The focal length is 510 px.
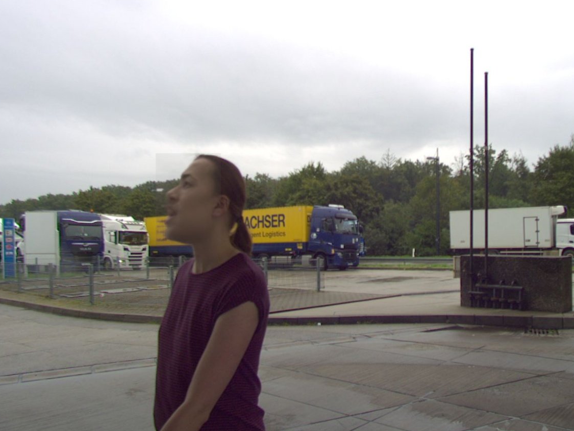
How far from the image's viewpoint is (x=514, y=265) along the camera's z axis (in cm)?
934

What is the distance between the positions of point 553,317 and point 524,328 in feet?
1.69

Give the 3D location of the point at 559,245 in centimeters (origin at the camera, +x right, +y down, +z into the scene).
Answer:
(1869, 194, 3272)

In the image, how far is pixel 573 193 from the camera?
128 feet

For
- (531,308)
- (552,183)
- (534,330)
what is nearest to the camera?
(534,330)

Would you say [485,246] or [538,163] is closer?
[485,246]

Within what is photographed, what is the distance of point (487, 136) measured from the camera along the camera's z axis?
9.81 metres

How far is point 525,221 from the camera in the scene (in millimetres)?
34106

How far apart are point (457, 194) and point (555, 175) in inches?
355

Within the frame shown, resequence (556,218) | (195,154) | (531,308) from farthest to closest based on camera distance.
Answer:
1. (556,218)
2. (531,308)
3. (195,154)

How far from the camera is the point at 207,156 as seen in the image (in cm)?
137

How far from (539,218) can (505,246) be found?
10.1 ft

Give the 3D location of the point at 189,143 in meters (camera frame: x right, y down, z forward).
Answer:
(-0.25, -0.18, 1.38)

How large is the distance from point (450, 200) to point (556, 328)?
40216 millimetres

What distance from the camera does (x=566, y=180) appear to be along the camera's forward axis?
3967 centimetres

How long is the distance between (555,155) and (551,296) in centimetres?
3846

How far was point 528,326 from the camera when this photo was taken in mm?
8534

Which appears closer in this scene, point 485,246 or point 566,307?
point 566,307

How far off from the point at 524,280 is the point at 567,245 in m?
27.3

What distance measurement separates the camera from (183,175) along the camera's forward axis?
55.8 inches

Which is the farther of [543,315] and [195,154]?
[543,315]

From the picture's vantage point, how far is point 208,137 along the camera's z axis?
1.32 m

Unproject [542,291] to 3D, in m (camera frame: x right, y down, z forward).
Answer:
(4.83, 1.40, 9.08)
